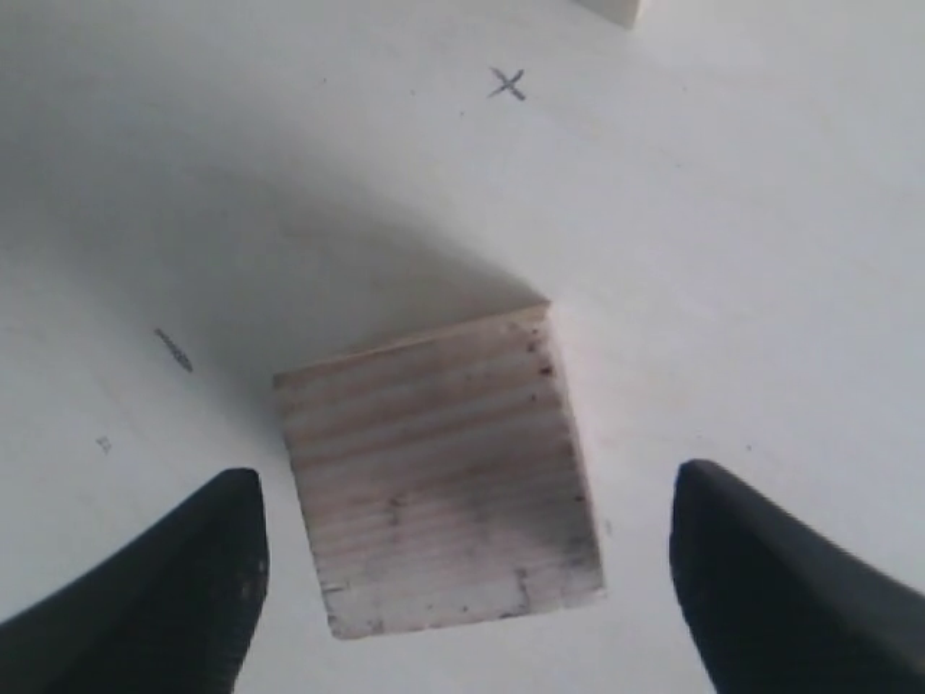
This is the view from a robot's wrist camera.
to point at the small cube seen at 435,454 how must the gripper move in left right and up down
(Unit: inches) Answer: Left 0.2 inches / up 0.3 inches.
